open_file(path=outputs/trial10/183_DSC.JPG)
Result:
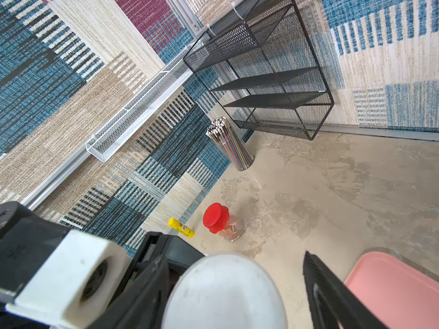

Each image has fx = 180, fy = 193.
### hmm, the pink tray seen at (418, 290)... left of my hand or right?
Right

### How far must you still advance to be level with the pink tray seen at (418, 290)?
About 0.105 meters

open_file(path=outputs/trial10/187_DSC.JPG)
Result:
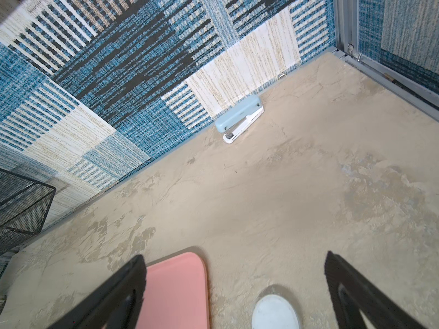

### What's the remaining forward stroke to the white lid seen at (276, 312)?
About 0.054 meters

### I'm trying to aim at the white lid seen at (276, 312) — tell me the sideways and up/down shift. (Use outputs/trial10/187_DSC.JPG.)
Right by 0.044 meters, then down by 0.147 meters

